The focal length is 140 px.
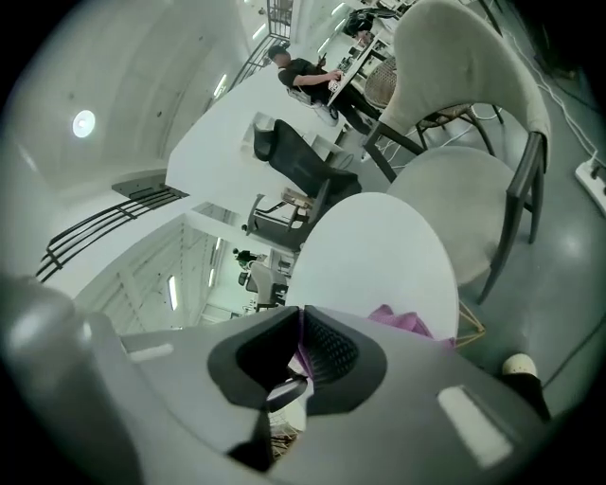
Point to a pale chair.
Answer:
(473, 103)

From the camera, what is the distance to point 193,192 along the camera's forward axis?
2892 millimetres

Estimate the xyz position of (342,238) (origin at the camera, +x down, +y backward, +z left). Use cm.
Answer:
(0.2, -32.3, -8.9)

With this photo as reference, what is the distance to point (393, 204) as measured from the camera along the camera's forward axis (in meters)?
0.208

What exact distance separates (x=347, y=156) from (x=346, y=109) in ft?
3.210

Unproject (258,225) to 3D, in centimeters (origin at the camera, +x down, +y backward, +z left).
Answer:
(-17.9, -218.0, 69.3)

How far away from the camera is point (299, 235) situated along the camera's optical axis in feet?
7.528

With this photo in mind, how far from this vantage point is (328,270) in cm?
34.1

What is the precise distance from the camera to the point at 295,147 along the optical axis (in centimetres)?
79.7

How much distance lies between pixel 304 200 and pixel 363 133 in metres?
1.644

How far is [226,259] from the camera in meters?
4.541

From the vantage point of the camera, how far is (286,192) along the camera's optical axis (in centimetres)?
287.0

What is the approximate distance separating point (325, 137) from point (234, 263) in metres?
4.530

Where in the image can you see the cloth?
(406, 322)

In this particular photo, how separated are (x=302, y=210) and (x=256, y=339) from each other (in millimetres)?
2445

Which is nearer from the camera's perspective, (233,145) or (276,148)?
(276,148)

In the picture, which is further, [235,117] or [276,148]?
[235,117]

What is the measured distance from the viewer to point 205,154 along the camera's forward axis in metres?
2.554

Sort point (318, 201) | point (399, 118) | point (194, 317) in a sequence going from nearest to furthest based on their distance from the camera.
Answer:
point (399, 118)
point (318, 201)
point (194, 317)
